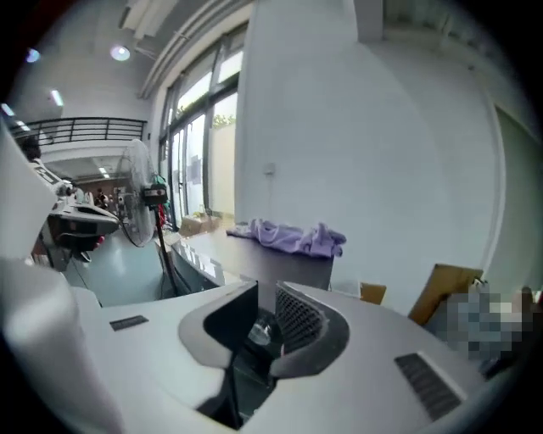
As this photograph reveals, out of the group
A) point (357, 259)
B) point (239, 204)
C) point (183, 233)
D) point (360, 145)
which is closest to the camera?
point (360, 145)

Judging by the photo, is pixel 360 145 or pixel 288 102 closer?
pixel 360 145

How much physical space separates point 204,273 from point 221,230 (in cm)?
36.2

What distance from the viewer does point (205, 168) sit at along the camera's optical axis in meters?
1.816

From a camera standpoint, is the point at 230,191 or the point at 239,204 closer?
the point at 239,204

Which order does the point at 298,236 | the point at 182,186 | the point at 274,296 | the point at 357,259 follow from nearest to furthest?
1. the point at 274,296
2. the point at 298,236
3. the point at 357,259
4. the point at 182,186

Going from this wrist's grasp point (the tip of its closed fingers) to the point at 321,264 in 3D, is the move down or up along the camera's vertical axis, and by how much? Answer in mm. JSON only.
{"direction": "down", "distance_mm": 87}

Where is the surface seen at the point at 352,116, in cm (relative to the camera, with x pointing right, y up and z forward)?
(52.0, 63.8, 59.2)

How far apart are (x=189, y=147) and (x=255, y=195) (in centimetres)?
205.0

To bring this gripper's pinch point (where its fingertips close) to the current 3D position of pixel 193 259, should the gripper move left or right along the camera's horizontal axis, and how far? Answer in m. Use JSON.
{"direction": "left", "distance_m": 0.234}

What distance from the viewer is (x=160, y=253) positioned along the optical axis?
1.176 meters

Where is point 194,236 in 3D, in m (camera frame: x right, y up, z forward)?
(-0.353, -0.090, 0.550)

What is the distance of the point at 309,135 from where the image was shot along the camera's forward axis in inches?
29.86

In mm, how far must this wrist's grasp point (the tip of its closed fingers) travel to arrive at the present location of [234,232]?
507

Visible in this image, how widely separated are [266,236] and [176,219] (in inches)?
128.81

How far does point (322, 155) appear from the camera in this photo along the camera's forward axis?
2.447 feet

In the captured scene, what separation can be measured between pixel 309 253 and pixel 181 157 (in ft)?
9.897

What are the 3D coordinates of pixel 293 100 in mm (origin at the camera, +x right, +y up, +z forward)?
(181, 876, 744)

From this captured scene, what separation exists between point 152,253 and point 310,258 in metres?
1.737

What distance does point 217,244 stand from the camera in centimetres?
48.9

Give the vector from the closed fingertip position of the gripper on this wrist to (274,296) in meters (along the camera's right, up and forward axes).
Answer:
(0.017, -0.111, 0.136)

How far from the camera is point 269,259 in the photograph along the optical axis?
38.9 cm

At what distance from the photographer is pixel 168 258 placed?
35.64 inches

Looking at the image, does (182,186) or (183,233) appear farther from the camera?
(182,186)

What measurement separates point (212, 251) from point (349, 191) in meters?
0.798

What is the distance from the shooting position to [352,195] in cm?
69.8

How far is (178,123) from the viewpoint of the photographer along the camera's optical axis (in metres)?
2.055
